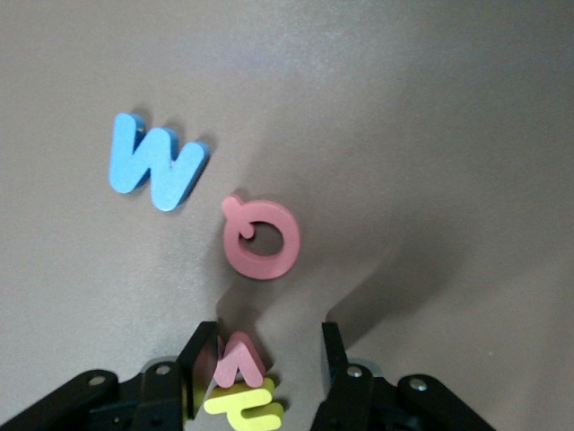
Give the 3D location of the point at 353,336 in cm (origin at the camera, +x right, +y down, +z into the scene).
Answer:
(2.9, 5.2, 15.6)

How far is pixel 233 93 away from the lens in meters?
0.138

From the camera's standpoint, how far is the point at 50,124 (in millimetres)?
147

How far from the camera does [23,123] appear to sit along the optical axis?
0.486 ft

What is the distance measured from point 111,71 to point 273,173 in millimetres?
77

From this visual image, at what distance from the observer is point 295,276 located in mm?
152

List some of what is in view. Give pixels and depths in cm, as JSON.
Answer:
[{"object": "small red lowercase letter", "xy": [237, 357], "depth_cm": 15.3}]

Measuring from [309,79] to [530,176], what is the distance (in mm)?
94

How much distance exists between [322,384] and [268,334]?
0.035 meters

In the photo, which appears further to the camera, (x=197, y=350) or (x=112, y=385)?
(x=197, y=350)

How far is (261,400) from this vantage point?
0.159 meters

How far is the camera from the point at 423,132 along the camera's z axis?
0.440 ft

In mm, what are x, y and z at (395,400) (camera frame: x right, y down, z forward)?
(33, 57, 108)

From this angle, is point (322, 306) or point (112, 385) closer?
point (112, 385)

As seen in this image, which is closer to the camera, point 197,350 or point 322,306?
point 197,350

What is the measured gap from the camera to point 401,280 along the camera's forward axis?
14.8cm

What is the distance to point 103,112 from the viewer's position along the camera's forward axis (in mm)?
144
